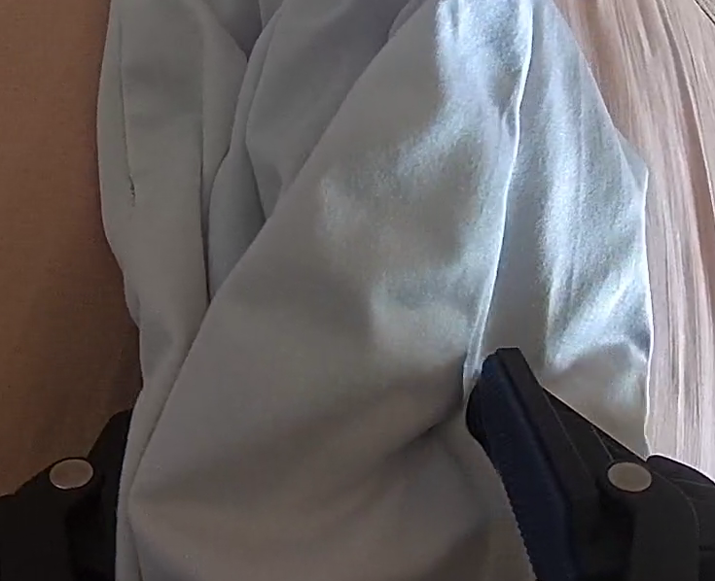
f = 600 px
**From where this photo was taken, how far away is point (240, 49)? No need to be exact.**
About 5 in

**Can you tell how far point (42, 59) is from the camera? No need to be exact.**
About 5 in

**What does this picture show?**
A close-up view from a gripper shows a pale, shiny piece of fabric between two dark gripper fingers, with a brown surface on one side and a streaked pinkish surface on the other.

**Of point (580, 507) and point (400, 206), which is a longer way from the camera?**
Point (400, 206)

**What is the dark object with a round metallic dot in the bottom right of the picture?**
It is a finger of the gripper.

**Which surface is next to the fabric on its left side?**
A plain brown surface is next to the fabric on the left.

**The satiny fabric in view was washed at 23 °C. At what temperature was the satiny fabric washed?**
It was washed at 23 °C.

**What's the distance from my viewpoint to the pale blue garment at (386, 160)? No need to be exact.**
About 4 in

